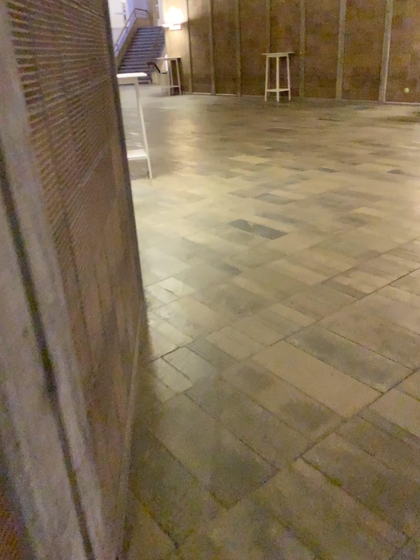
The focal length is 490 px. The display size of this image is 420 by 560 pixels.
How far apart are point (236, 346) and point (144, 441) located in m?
0.78

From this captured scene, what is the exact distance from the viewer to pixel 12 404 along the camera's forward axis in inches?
32.0

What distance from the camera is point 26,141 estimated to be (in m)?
0.90

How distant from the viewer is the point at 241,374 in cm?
235

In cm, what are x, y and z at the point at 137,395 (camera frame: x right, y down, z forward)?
(-33, 53, 224)

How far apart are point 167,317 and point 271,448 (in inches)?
46.4

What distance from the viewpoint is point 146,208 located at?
480cm

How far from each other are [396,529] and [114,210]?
1612 mm

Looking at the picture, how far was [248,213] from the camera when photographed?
4499 mm

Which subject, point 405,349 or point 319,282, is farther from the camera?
point 319,282

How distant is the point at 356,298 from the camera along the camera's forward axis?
2.97 m

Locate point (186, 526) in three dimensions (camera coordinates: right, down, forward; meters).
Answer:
(-0.08, 0.80, 1.61)

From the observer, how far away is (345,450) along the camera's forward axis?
1.88 metres

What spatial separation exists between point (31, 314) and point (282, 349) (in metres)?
1.79

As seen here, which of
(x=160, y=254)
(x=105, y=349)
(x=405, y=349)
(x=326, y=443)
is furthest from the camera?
(x=160, y=254)

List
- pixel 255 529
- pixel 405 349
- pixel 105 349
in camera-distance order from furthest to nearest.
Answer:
1. pixel 405 349
2. pixel 105 349
3. pixel 255 529

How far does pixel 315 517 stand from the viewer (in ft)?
5.32

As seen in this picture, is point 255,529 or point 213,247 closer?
point 255,529

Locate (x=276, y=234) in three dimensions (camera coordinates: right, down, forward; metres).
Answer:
(0.54, -0.38, 4.00)

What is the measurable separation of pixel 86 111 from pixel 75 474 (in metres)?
1.22

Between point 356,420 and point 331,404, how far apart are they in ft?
0.44

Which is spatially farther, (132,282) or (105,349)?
(132,282)

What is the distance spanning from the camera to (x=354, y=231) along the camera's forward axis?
3980 millimetres
